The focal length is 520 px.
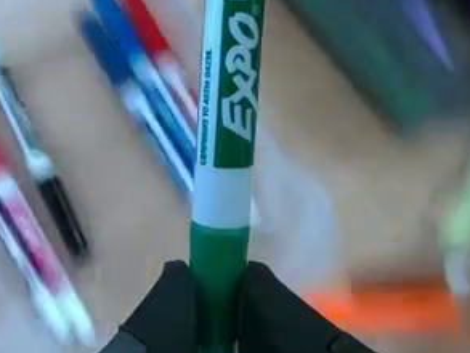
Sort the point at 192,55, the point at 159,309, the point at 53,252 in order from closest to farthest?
the point at 159,309, the point at 53,252, the point at 192,55

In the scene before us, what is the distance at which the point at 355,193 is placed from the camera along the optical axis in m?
0.275

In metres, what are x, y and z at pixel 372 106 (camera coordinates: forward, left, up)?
(0.279, -0.070, 0.036)

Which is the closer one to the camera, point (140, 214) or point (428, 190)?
point (140, 214)

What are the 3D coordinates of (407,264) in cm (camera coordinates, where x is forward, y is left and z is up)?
(27.6, -8.8, -4.5)

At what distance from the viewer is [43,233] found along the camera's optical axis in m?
0.245

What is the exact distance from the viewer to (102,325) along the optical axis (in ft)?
0.818

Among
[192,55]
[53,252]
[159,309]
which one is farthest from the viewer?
[192,55]

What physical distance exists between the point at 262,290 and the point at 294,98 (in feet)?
0.638

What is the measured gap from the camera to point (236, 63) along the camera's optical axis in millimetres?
84

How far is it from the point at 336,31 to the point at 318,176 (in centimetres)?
7.3

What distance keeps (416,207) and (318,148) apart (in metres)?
0.059

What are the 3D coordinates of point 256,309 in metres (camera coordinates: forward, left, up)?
(0.084, -0.003, -0.021)

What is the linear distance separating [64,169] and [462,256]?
208 millimetres

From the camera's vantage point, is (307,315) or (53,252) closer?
(307,315)

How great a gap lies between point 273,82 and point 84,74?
9.6 cm

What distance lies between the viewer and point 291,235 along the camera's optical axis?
10.55 inches

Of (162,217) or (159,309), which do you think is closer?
(159,309)

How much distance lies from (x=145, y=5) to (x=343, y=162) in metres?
0.129

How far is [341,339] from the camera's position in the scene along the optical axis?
74mm

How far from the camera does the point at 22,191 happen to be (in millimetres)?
243

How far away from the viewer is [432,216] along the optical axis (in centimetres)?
28.0

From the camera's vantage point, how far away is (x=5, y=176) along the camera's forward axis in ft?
0.785
